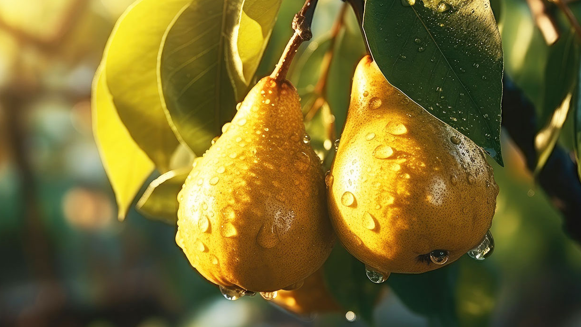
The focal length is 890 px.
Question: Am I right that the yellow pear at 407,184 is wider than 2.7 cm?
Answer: yes

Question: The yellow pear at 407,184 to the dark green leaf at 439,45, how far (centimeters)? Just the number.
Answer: 5.5

